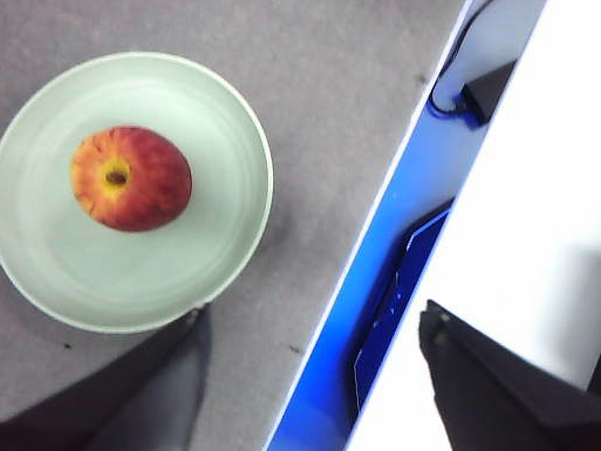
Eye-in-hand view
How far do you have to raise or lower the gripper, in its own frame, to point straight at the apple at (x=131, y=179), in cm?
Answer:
Move the gripper 2.5 cm down.
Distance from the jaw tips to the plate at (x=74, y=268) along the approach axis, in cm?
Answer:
22.5 cm ahead.
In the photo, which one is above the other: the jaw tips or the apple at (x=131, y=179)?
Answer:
In the photo, the apple at (x=131, y=179) is above the jaw tips.
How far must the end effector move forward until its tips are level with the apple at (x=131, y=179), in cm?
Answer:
The apple at (x=131, y=179): 20.0 cm.
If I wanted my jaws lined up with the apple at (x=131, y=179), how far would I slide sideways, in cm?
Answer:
I'd say 11.4 cm left.
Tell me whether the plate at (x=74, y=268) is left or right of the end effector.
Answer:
The plate at (x=74, y=268)? left.
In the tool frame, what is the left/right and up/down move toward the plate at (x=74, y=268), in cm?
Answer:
Shift 17.1 cm left and 9.9 cm down.
